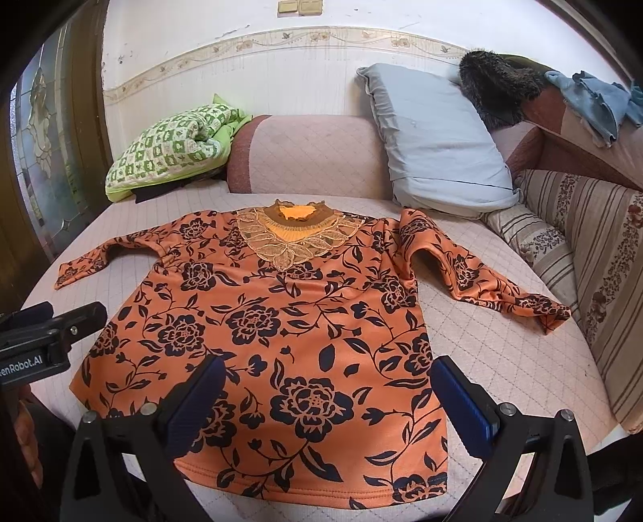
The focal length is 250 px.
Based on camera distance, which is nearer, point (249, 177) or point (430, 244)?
point (430, 244)

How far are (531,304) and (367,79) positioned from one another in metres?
0.779

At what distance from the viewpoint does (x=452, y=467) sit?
6.93 inches

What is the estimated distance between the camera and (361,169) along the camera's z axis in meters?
0.640

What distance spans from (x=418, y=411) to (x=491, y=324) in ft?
0.674

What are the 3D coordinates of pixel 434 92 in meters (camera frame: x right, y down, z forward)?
(0.334, -0.580, 0.553)

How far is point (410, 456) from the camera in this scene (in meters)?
0.187

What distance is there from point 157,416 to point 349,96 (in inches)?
37.95

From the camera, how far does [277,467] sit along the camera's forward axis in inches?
6.81

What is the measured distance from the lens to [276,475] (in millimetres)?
167

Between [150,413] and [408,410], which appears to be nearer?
[150,413]

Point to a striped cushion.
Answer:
(583, 249)

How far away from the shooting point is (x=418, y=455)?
0.613 ft

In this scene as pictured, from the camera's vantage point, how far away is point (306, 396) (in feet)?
0.764

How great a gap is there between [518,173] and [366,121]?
0.497m

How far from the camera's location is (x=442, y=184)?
532 mm

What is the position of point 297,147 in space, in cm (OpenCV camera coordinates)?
(-8.3, -36.9, 62.3)

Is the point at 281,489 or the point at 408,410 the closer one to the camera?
the point at 281,489
